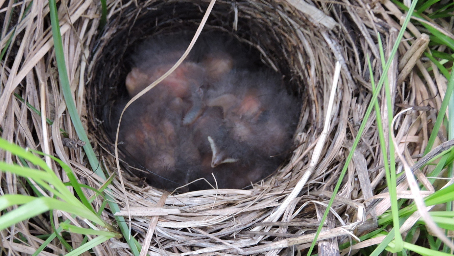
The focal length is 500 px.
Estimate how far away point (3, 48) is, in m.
0.138
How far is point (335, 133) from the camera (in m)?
0.155
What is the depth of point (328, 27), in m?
0.156
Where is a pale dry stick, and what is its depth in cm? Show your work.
Position in the image: (315, 152)
Endpoints: (257, 229), (340, 64)
Apparent span = √((340 − 257)² + (229 − 64)²) = 185 px
True span ≈ 5.3 cm
Depth = focal length × true span ÷ apparent span = 500 × 5.3 ÷ 185 = 14.3 cm
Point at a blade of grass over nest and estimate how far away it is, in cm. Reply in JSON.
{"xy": [74, 105], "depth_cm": 13.7}
